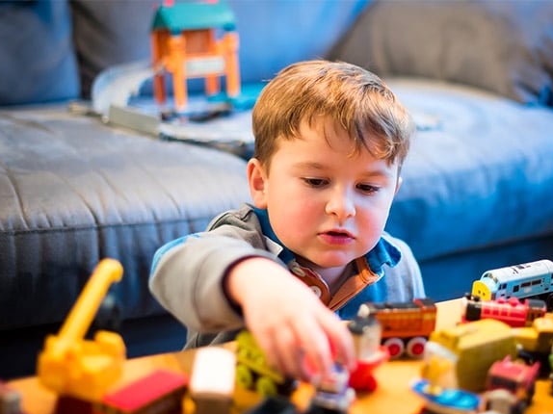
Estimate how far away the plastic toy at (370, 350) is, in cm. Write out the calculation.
Opposite edges: (367, 317), (370, 392)
Actual size ≈ 6.0 cm
Size in the image = √((370 - 367)² + (392 - 317)²) = 75 px
Focal length ≈ 820 px
Distance from the camera = focal length · actual size / size in the image = 820 · 6.0 / 75 = 65.6 cm
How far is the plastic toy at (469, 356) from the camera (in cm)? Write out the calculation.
Opposite edges: (424, 355), (516, 355)
Actual size ≈ 7.5 cm
Size in the image = 516 - 424 = 92 px
Distance from the camera = focal length · actual size / size in the image = 820 · 7.5 / 92 = 66.8 cm
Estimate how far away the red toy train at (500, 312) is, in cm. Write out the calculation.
Opposite edges: (464, 308), (544, 315)
Actual size ≈ 7.5 cm
Size in the image = √((544 - 464)² + (315 - 308)²) = 80 px
Distance from the camera = focal length · actual size / size in the image = 820 · 7.5 / 80 = 76.9 cm
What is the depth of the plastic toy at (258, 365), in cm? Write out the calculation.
Opposite edges: (236, 337), (290, 394)
Actual size ≈ 6.2 cm
Size in the image = √((290 - 236)² + (394 - 337)²) = 79 px
Distance from the camera = focal length · actual size / size in the image = 820 · 6.2 / 79 = 64.4 cm
